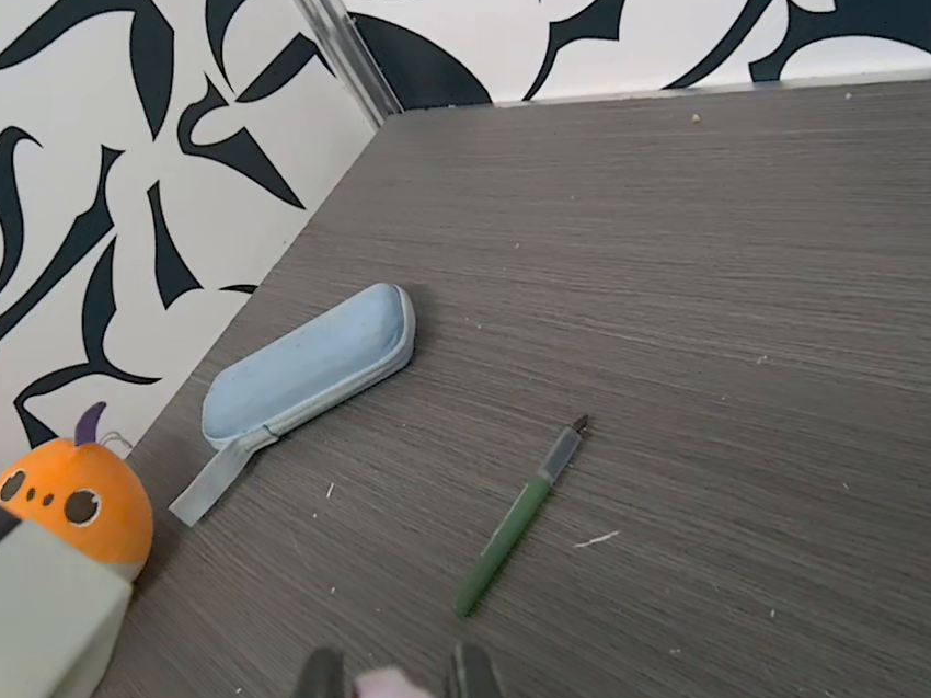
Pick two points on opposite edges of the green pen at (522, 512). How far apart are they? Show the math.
True span ≈ 12.1 cm
Endpoints: (456, 614), (585, 416)
Span in the image = √((585 − 456)² + (614 − 416)²) = 236 px
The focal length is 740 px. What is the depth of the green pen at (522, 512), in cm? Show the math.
Distance = focal length × true span ÷ span in the image = 740 × 12.1 ÷ 236 = 37.9 cm
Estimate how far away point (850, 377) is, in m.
0.355
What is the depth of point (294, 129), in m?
0.807
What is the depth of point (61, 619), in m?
0.105
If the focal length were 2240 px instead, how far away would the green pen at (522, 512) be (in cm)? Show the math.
Distance = focal length × true span ÷ span in the image = 2240 × 12.1 ÷ 236 = 114.8 cm
